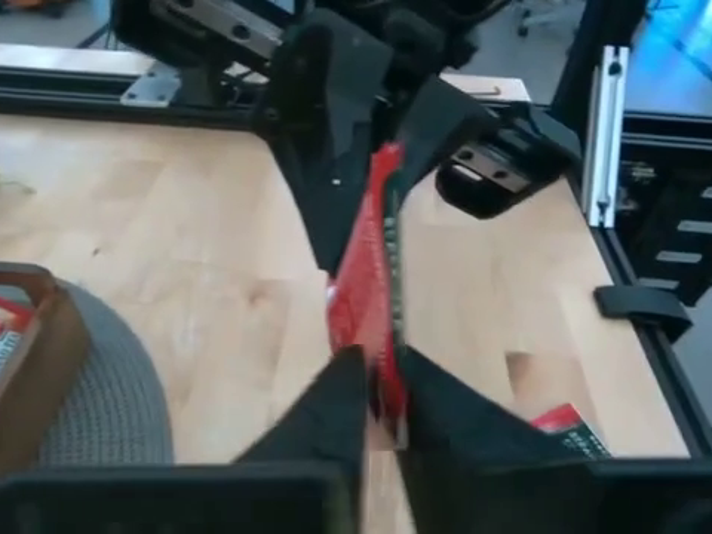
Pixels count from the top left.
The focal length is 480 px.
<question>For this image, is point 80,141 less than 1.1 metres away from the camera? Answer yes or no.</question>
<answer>Yes.</answer>
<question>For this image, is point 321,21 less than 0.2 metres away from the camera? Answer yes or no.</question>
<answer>Yes.</answer>
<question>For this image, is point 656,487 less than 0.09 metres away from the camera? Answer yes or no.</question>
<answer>Yes.</answer>
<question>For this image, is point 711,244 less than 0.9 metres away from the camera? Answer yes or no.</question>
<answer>Yes.</answer>
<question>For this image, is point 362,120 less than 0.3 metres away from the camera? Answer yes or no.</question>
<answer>Yes.</answer>
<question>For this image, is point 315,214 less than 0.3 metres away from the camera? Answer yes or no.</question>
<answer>Yes.</answer>
